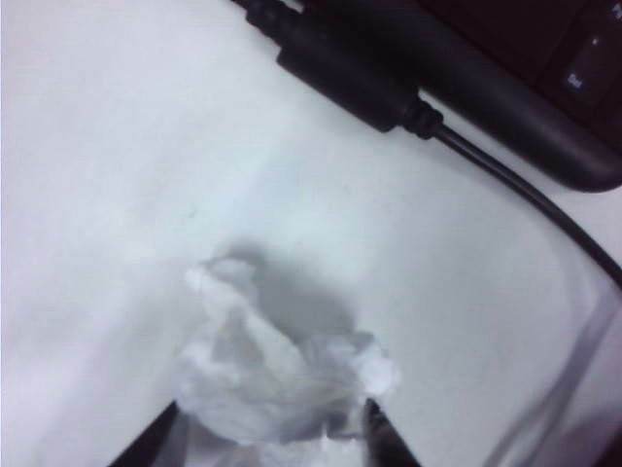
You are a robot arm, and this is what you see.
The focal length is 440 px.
Q: Vertically, in the gripper's view, how far is the keyboard @ column 530, row 68 from the jaws' center line?
A: Up by 58 mm
Q: What's the left-right separation from the fingertips to the keyboard @ column 530, row 68?
A: Right by 62 mm
Q: How far forward along the approach axis does the keyboard @ column 530, row 68 sit relative to the gripper's fingertips?
A: ~57 mm
